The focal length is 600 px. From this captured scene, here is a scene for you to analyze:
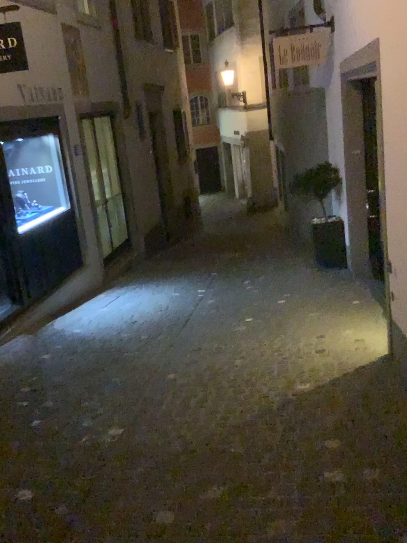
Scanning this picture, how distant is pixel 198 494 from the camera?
9.48ft

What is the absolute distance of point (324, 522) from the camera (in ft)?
8.42

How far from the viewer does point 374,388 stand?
3816mm

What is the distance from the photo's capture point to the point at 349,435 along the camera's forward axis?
3.28 metres

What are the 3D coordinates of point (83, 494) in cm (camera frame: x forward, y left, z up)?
(300, 59, -110)

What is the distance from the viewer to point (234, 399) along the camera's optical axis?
398 centimetres

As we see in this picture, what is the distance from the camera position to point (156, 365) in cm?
484

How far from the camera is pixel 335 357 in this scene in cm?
438

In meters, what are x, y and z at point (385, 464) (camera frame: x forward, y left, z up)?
(2.97, -0.89, -0.94)

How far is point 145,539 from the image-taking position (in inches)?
102

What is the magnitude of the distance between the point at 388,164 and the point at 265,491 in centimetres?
200

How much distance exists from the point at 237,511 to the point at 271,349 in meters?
2.15

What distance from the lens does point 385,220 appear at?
3.90m

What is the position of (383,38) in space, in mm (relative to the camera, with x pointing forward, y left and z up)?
(3396, -1040, 1347)
